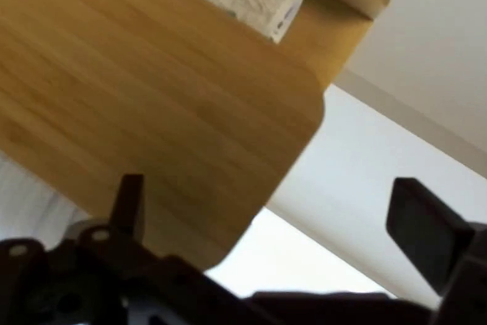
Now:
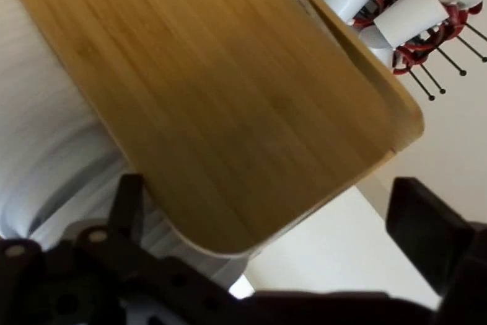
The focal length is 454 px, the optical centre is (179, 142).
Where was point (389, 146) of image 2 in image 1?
moved
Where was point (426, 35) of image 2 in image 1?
out of view
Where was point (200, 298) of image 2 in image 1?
on the gripper
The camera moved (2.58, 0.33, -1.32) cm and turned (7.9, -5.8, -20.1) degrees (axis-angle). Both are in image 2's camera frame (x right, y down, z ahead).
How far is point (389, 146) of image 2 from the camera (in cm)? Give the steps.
In image 1: it moved, so can't triangulate
Estimated depth ~ 17.0 cm
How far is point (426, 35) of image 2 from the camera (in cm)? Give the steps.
In image 1: out of view, so can't triangulate
Estimated depth ~ 95.1 cm
